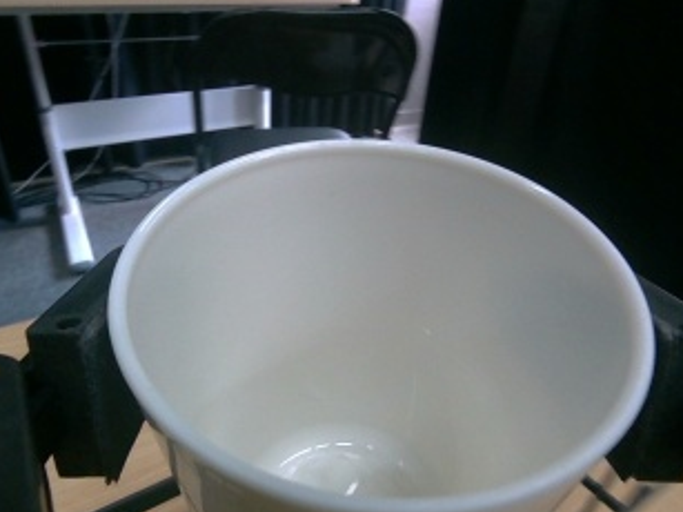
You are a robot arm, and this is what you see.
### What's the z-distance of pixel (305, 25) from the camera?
88.0 centimetres

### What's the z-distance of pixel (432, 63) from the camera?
134.4 centimetres

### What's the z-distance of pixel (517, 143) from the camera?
141.3 centimetres

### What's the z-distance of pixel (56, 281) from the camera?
134.0 centimetres

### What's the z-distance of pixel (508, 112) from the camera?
136.3 centimetres

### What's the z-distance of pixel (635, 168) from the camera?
120.4 centimetres

